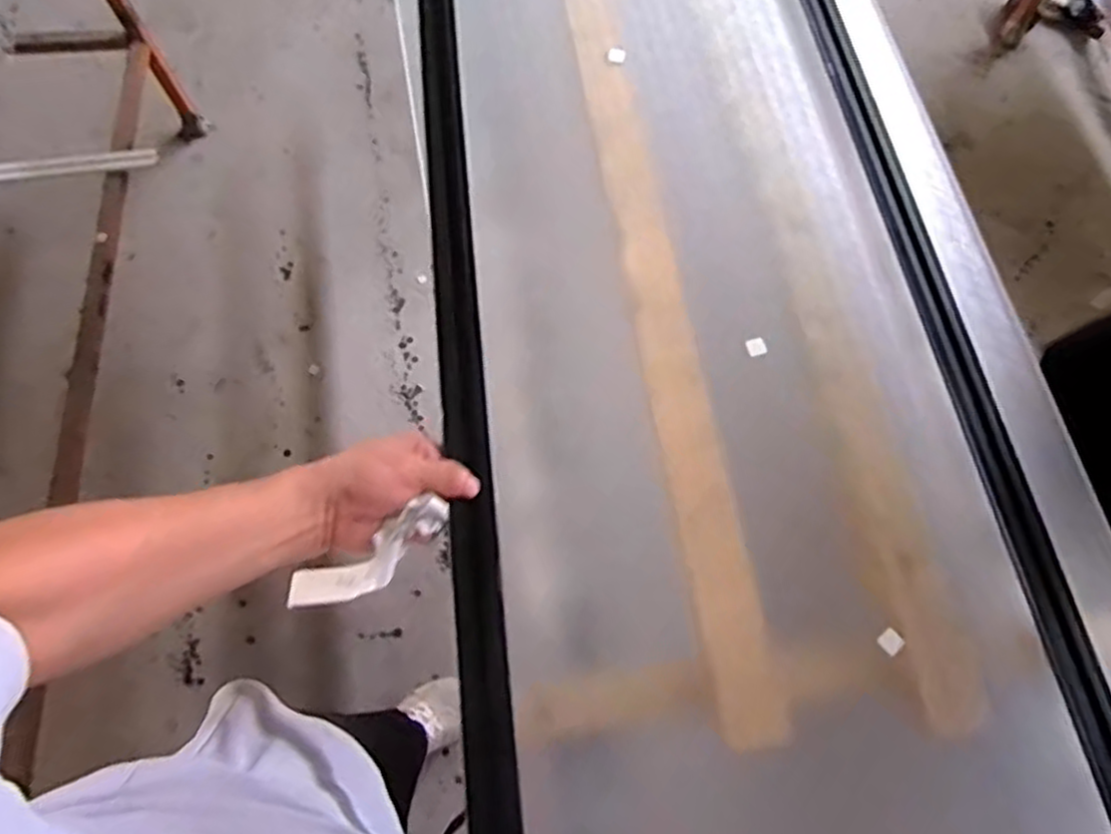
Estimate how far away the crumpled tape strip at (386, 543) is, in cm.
58.9
